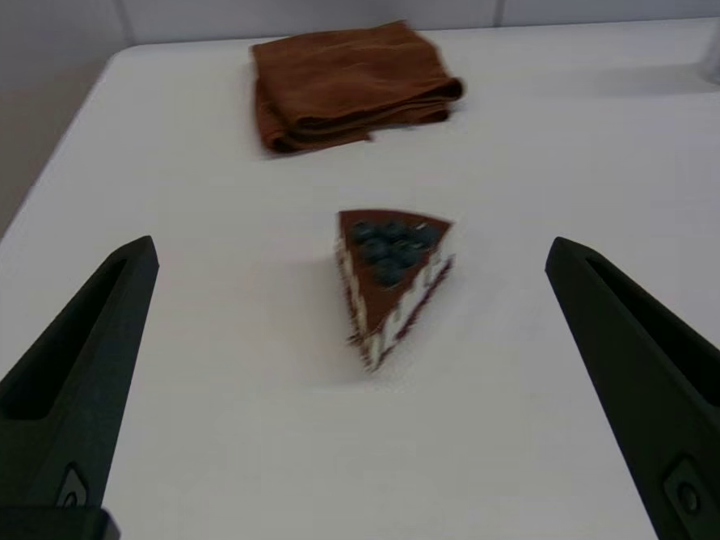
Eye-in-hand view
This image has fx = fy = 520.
The cake slice at (x=395, y=282) is at a depth of 11 inches.
From where the picture was taken, the spot at pixel (x=40, y=279) is about 14 inches away.
The spot at pixel (x=82, y=222) has a depth from the camera of 15 inches.
The z-distance from the camera to the spot at pixel (x=524, y=147) is 17 inches.
The z-distance from the camera to the spot at pixel (x=257, y=225) is 15 inches.
The camera is separated from the spot at pixel (x=694, y=313) by 13 inches.
Between the spot at pixel (x=428, y=6) and the spot at pixel (x=22, y=305), the nearer to the camera turns out to be the spot at pixel (x=22, y=305).
